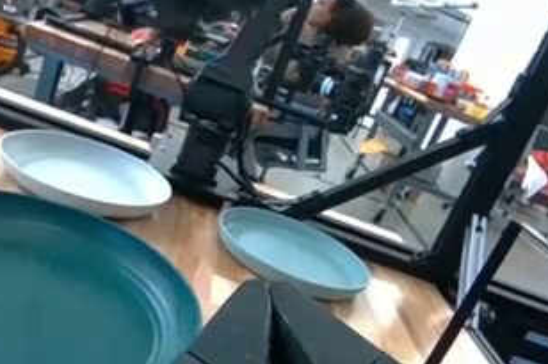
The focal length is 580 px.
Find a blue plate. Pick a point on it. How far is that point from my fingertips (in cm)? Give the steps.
Where the fingertips would meet: at (274, 307), depth ≈ 11.0 cm
Blue plate: at (282, 249), depth ≈ 70.1 cm
Forward = object depth − fingertip depth = 70.1 − 11.0 = 59.1 cm
Right of the fingertips ≈ 6.4 cm
Down from the fingertips ≈ 3.3 cm
Distance = √(forward² + right² + down²) = √(59.1² + 6.4² + 3.3²) = 59.5 cm
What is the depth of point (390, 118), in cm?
428.9
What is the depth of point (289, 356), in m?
0.083
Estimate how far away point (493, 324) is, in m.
0.799
